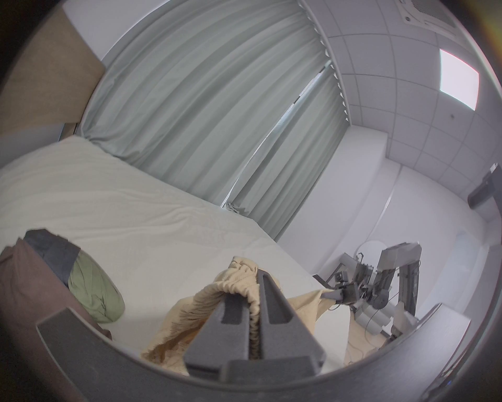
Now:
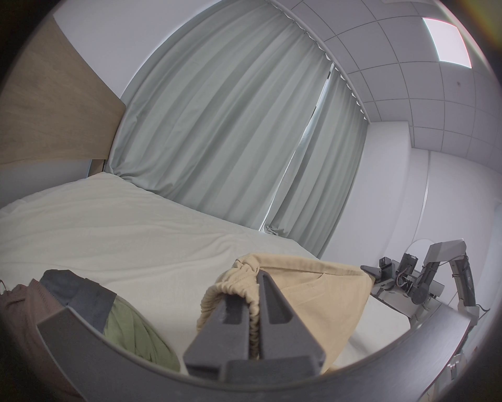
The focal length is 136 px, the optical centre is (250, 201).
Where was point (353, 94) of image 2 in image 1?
[341, 94]
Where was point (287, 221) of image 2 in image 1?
[249, 201]
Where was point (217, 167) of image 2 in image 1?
[186, 139]
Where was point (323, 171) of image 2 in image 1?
[292, 159]
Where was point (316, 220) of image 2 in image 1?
[277, 204]
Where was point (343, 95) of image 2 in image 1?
[330, 93]
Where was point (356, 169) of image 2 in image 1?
[326, 165]
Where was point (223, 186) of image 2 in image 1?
[189, 159]
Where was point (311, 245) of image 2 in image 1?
[270, 227]
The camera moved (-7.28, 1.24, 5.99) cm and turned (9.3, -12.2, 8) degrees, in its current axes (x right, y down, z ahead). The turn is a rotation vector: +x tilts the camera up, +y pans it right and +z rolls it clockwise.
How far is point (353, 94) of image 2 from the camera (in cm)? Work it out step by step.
In image 1: (341, 94)
Lens distortion: too large to triangulate
Estimated depth: about 152.9 cm
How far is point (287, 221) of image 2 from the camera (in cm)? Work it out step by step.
In image 1: (249, 201)
Lens distortion: small
With the camera's turn undone = (249, 201) rotated by (-9.3, 12.2, -8) degrees = (280, 222)
Parallax in x = 280 - 287 = -7 px, too small to triangulate
Estimated depth: about 149.2 cm
